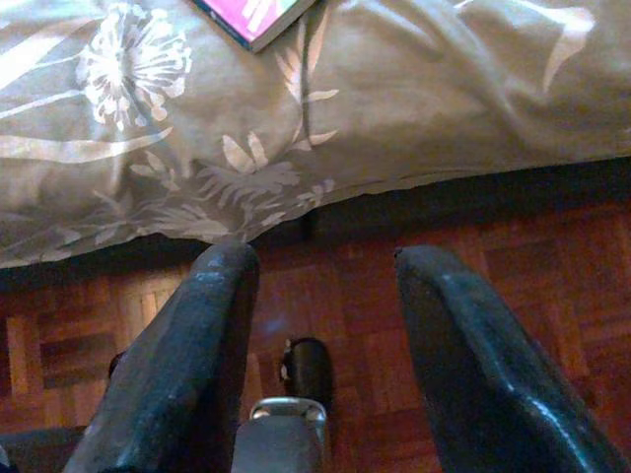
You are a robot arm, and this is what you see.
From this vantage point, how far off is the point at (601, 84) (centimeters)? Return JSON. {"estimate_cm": 28.4}
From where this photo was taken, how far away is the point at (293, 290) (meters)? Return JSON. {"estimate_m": 0.688}
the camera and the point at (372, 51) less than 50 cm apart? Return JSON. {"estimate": true}
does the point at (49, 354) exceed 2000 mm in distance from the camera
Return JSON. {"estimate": false}
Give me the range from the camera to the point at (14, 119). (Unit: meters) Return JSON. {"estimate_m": 0.255}
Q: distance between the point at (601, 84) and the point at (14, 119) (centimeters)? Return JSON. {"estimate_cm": 40.8}
